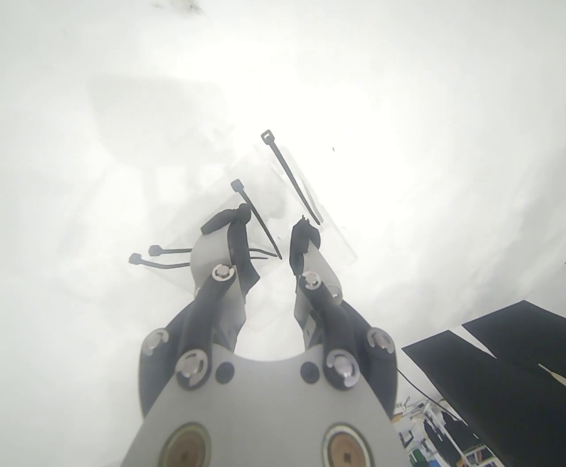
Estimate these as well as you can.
- How far off is the spot at (97, 199) from whoever took this picture (inches)?
- The camera is 5 inches from the spot at (97, 199).
- Who's farther from the camera here, the spot at (242, 333) or the spot at (277, 110)?
- The spot at (242, 333) sits farther back.
- Estimate the camera's range to the spot at (401, 261). Report lengths in inches.
- The depth is 9 inches.
- Report the depth value at the spot at (49, 11). Report lengths in inches.
- Depth: 3 inches.
- How far into the scene is the spot at (238, 81), counting from the camera (inches)?
- Maybe 4 inches.
- Would you say the spot at (273, 49) sits under 10 inches away from the camera? Reply YES or NO.
- YES
- Measure the spot at (97, 199) to the spot at (401, 261), straight line. Report lengths in inches.
- Close to 11 inches.
